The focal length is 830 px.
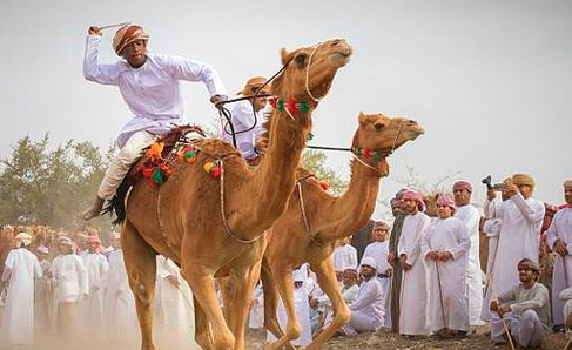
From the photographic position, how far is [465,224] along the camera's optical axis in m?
13.7

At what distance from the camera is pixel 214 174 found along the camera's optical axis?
662cm

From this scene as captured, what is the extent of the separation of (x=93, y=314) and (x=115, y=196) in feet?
40.0

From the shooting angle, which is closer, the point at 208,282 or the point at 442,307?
the point at 208,282

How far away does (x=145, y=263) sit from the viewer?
7901 millimetres

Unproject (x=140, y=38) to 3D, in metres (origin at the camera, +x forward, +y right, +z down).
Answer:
(8.02, -1.39, -1.31)

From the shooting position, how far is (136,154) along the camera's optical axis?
7.78 m

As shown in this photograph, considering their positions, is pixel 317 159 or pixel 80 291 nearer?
pixel 80 291

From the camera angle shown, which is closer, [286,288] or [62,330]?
[286,288]

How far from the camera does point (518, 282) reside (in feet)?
42.8

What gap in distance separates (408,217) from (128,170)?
25.4ft

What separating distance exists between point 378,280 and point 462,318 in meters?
2.27

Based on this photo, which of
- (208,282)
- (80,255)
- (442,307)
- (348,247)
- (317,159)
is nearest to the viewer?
(208,282)

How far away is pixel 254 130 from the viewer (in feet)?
31.2

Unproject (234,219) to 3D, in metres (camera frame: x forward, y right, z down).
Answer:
(6.29, -0.39, 0.33)

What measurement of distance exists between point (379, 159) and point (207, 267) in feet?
8.51

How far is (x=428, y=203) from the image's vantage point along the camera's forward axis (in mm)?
16740

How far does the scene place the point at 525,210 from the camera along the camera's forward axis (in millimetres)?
12949

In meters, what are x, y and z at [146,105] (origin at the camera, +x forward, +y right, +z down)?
(8.19, -1.37, -0.68)

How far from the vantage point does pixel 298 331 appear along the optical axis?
27.8 feet

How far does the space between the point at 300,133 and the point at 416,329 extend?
854 cm

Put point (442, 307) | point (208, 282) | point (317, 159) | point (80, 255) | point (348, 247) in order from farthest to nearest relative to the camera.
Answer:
point (317, 159) → point (80, 255) → point (348, 247) → point (442, 307) → point (208, 282)

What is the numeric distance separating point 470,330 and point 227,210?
8.25 m
